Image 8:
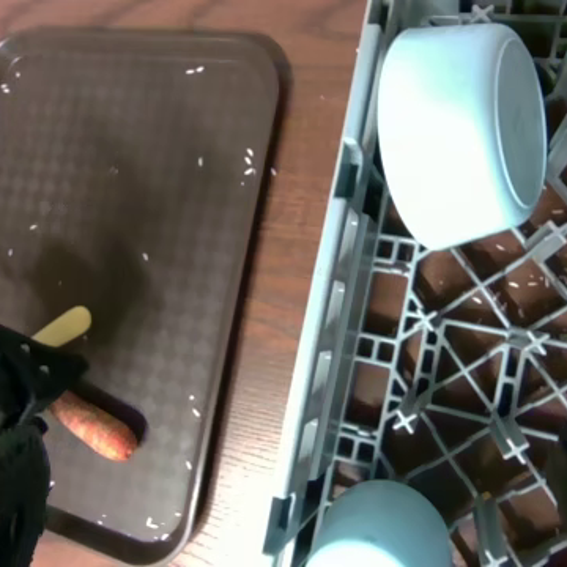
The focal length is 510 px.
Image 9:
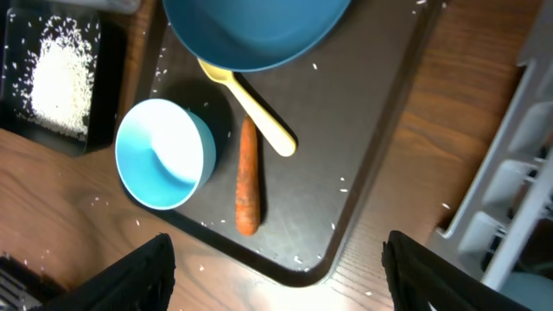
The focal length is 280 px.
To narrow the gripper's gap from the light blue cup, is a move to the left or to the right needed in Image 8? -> right
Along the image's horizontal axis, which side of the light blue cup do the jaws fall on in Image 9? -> right
